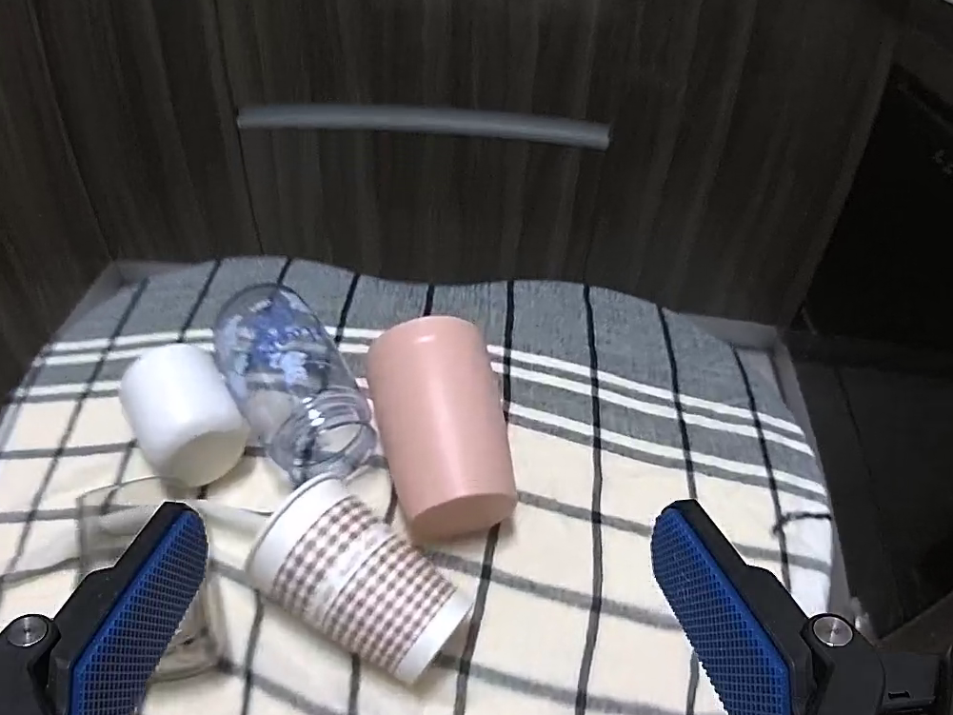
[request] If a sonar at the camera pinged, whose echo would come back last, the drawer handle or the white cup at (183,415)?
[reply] The drawer handle.
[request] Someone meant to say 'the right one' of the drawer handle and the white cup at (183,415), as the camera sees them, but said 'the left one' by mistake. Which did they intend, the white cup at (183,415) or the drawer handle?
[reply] The drawer handle.
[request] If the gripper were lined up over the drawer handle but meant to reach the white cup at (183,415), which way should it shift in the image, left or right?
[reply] Left.
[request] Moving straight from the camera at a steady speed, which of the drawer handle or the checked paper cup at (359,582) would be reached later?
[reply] The drawer handle.
